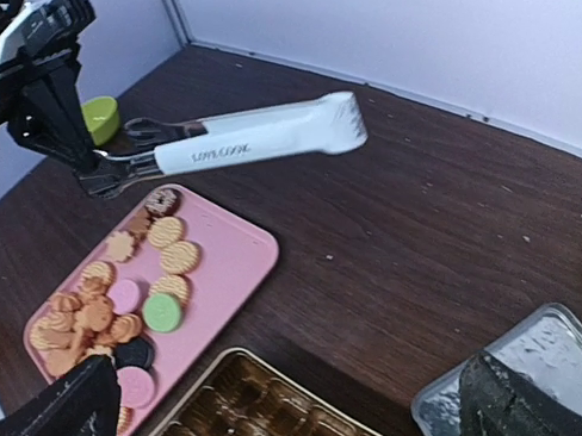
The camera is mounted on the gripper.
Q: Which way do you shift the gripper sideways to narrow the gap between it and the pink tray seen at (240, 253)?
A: left
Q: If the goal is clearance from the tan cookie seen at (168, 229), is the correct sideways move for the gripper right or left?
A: right
